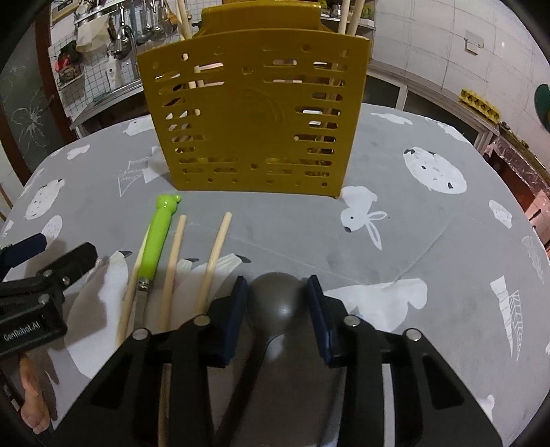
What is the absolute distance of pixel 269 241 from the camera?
14.6 cm

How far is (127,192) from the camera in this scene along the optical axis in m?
0.181

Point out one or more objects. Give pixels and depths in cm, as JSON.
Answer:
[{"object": "table", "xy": [430, 241], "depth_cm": 14.3}, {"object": "yellow basket", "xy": [254, 113], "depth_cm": 12.5}, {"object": "spoon", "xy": [277, 299], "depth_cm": 10.4}, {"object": "green knife", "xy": [156, 241], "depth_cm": 13.7}]

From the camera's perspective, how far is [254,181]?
16.9 centimetres

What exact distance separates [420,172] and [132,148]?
1.236ft

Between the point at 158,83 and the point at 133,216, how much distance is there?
0.117 meters

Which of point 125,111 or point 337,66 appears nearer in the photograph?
point 337,66

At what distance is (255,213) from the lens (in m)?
0.162

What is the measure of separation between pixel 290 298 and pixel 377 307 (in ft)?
0.191

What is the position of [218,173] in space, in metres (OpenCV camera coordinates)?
(-0.047, -0.043, 0.166)

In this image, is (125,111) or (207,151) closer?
(207,151)

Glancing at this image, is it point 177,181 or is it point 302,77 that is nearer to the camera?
point 302,77

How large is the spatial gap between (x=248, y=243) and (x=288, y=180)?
6.1 centimetres

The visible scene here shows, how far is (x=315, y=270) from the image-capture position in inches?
5.20

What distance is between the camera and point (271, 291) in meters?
0.108

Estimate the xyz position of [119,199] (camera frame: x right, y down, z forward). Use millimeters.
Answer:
(-162, -27, 175)

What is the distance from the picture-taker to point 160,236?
0.460 feet

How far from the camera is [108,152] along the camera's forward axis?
23.8 centimetres
